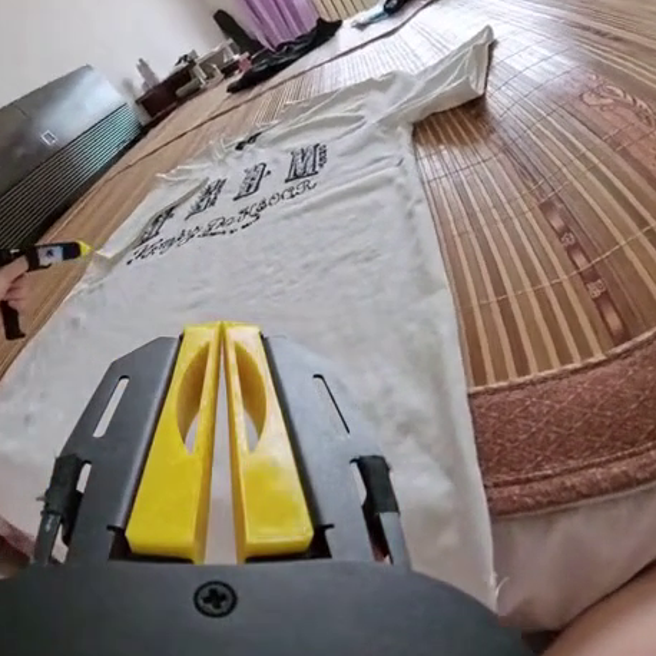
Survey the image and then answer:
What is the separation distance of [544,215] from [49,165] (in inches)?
91.66

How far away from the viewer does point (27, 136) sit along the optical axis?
5.166 feet

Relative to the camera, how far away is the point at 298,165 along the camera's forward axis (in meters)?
0.651

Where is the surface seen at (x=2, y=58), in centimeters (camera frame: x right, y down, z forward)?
(-180.6, -156.9, 142.9)

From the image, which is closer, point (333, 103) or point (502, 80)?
point (502, 80)

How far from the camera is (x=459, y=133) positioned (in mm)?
475

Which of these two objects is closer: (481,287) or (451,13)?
(481,287)

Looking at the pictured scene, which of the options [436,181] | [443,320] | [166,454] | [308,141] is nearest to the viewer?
[166,454]

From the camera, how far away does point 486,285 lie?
1.008 feet

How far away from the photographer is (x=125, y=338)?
49.7 centimetres

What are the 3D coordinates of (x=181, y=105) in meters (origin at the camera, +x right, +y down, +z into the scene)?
(-1.005, -1.625, 2.481)

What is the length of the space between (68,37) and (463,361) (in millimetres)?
3189

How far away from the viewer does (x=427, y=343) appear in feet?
0.966

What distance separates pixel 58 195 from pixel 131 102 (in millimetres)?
1296

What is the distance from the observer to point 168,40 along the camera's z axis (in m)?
3.052

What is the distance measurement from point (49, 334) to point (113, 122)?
2.326m

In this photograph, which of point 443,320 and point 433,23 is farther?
point 433,23

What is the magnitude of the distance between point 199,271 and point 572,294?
454mm

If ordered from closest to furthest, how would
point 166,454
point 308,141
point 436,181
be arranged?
point 166,454 < point 436,181 < point 308,141

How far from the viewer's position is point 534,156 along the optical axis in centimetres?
37.4

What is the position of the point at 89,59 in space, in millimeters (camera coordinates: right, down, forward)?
(-1630, -1951, 2104)

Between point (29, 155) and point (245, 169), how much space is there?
1722mm

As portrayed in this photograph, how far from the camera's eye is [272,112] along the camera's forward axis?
3.191ft
